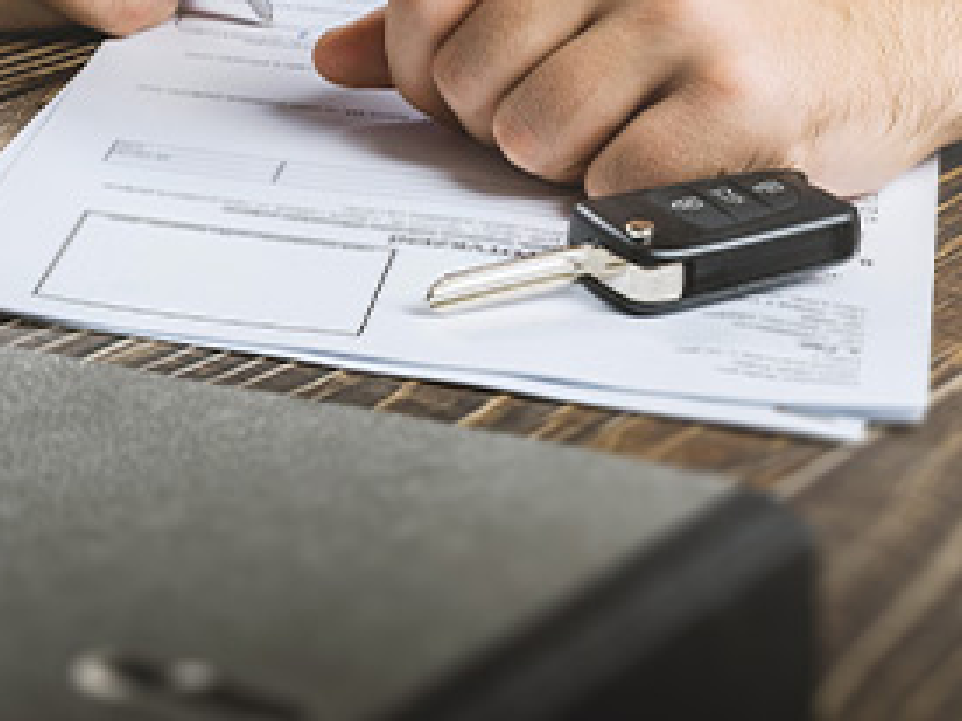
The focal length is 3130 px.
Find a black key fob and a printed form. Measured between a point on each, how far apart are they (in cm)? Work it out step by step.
Black key fob: at (676, 246), depth ≈ 64.2 cm
Printed form: at (369, 239), depth ≈ 67.4 cm
Gap in the image plane ≈ 6.3 cm
Depth gap = 67.4 - 64.2 = 3.2 cm
Straight-line distance = √(gap in the image plane² + depth gap²) = √(6.3² + 3.2²) = 7.1 cm
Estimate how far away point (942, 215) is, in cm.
69.3
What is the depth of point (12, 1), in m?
0.79
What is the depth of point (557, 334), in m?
0.63
